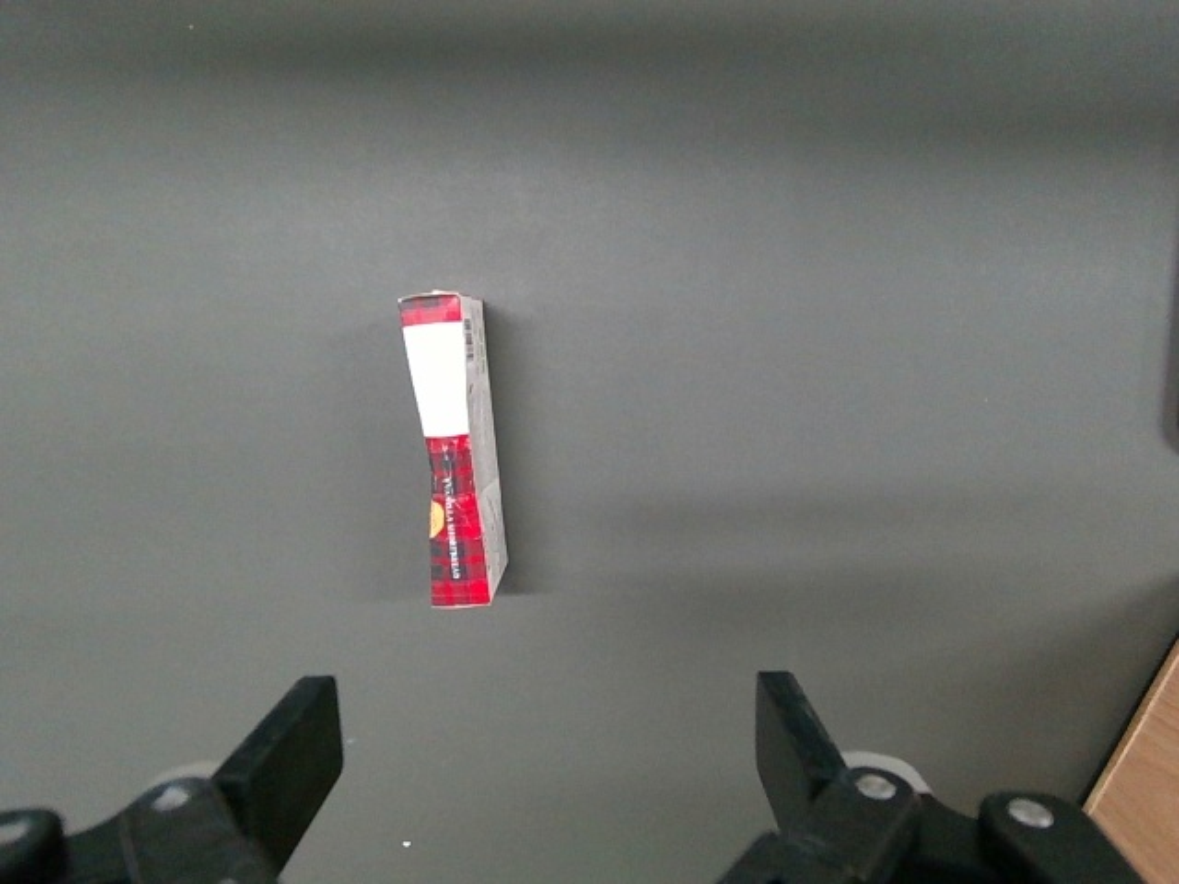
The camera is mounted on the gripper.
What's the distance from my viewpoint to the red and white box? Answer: approximately 44.0 centimetres
